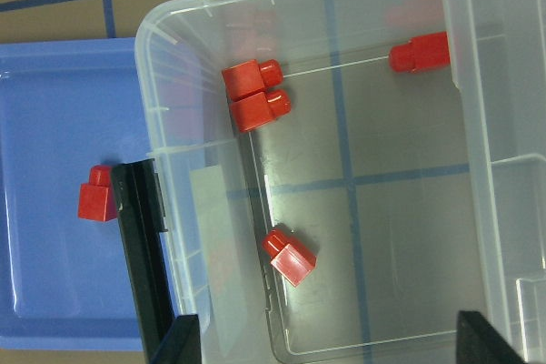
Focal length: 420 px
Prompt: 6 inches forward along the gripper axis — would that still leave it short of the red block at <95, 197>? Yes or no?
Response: Yes.

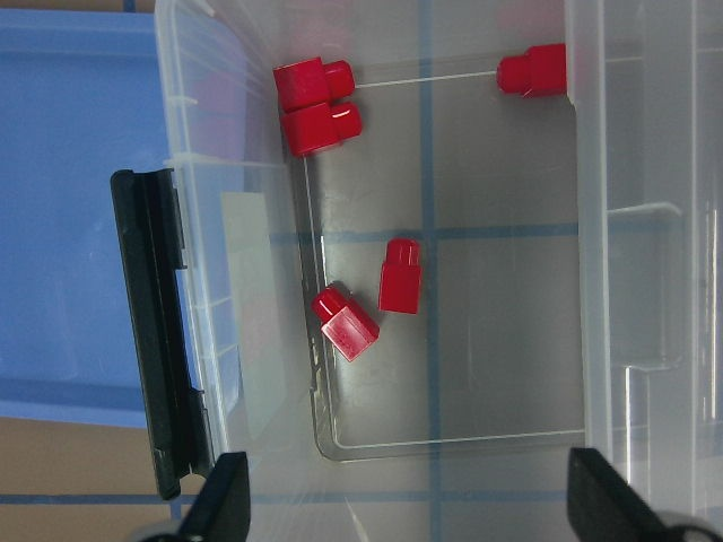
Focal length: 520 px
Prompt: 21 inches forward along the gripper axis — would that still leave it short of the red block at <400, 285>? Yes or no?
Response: No.

